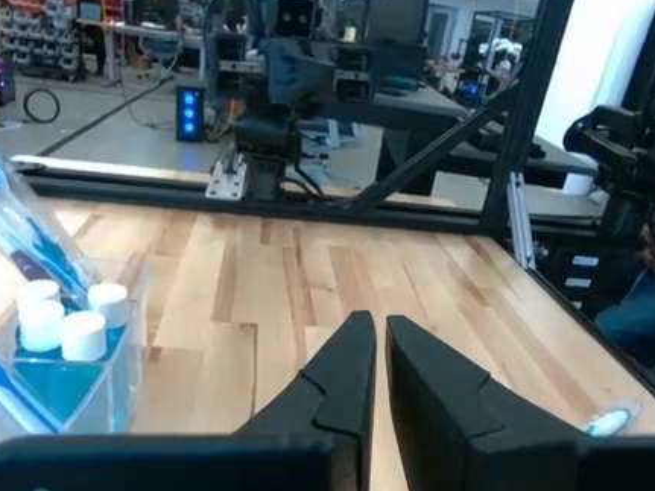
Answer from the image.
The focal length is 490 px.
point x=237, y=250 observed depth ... 62.5 centimetres.
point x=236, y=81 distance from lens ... 49.7 centimetres.
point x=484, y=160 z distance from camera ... 107.2 centimetres.
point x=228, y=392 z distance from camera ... 38.6 centimetres.
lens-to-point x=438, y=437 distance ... 7.0 centimetres.
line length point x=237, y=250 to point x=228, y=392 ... 26.5 centimetres.
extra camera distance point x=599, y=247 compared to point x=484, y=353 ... 34.8 centimetres.
